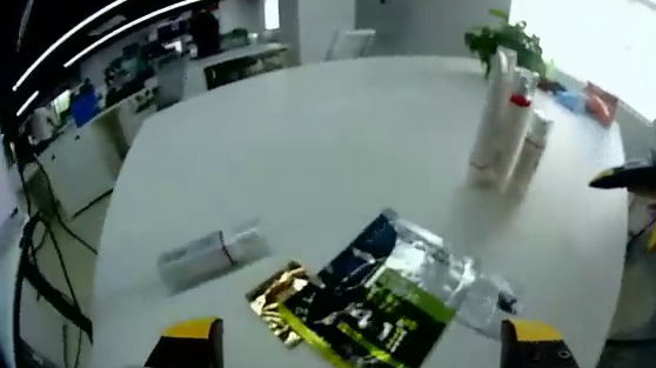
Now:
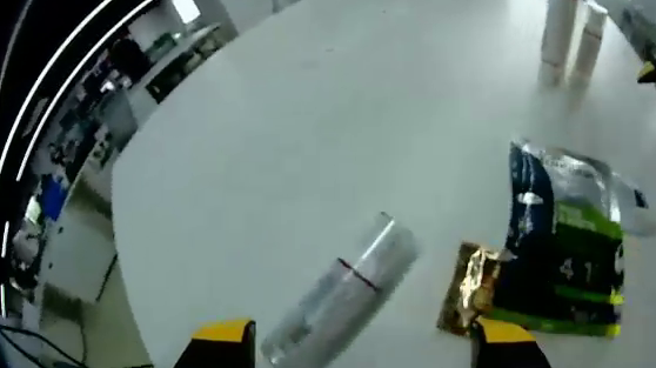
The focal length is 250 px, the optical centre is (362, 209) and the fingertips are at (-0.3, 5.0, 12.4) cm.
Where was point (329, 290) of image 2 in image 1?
[206, 246]
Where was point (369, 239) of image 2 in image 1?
[239, 230]
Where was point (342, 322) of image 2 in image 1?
[206, 268]
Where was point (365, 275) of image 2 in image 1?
[227, 249]
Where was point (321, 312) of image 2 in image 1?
[196, 254]
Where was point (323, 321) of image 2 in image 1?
[194, 260]
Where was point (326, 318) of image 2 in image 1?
[196, 259]
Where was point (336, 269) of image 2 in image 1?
[215, 236]
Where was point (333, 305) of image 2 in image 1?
[202, 252]
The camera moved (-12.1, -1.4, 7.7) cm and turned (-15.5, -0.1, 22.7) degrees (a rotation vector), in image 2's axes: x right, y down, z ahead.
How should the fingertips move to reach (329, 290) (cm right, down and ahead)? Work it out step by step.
Same point in image 1: (206, 246)
Lens distortion: too large to triangulate
Estimated depth ≈ 13.9 cm
Right of the camera ≈ -1.9 cm
Down from the camera ≈ 4.7 cm
From the fingertips = (right, down, depth) − fingertips = (-1.9, 4.7, 13.9) − (-0.3, 5.0, 12.4) = (-1.6, -0.3, 1.5) cm
Would closing now pinch that exact spot? maybe
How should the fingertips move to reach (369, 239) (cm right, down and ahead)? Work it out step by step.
Same point in image 1: (239, 230)
Lens distortion: too large to triangulate
Estimated depth ≈ 15.5 cm
Right of the camera = (x − centre x) × depth / focal length = (369 − 362) × 15.5 / 250 = 0.4 cm
Down from the camera = (y − centre y) × depth / focal length = (239 − 209) × 15.5 / 250 = 1.9 cm
From the fingertips = (right, down, depth) − fingertips = (0.4, 1.9, 15.5) − (-0.3, 5.0, 12.4) = (0.7, -3.1, 3.1) cm
Would closing now pinch that exact spot? no
